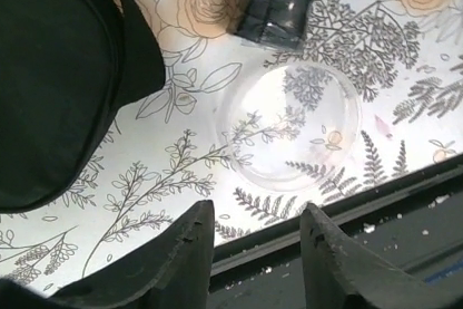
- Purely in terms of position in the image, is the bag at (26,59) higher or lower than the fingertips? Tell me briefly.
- The bag at (26,59) is higher in the image.
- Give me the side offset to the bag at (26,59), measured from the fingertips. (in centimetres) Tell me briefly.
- Roughly 7.8 centimeters to the left.
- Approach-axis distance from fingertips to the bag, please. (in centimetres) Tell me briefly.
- About 3.7 centimeters along the axis.
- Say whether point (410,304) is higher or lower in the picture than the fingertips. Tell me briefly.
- In the picture, point (410,304) appears lower than the fingertips.
